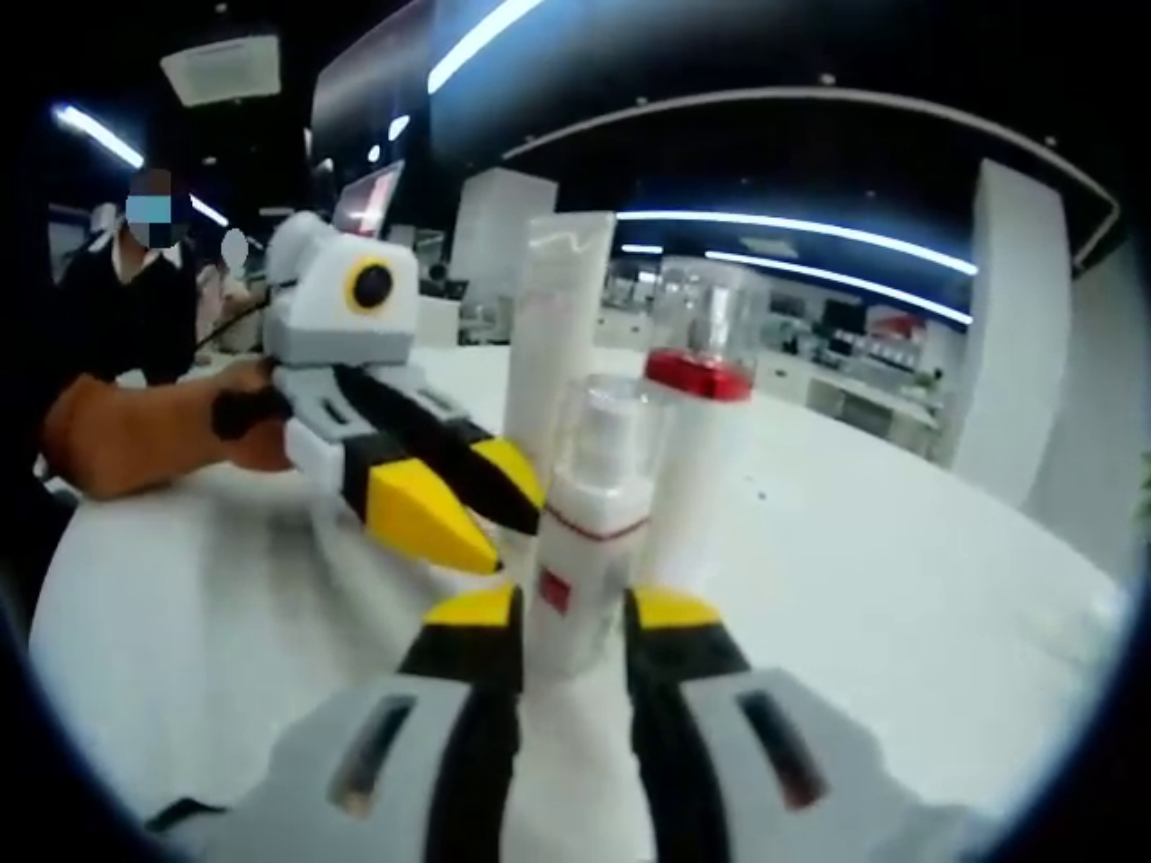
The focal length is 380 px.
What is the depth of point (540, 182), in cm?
455.0
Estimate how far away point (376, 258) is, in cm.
14.6
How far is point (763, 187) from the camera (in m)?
3.237
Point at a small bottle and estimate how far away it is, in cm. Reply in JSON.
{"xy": [597, 507], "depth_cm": 10.3}
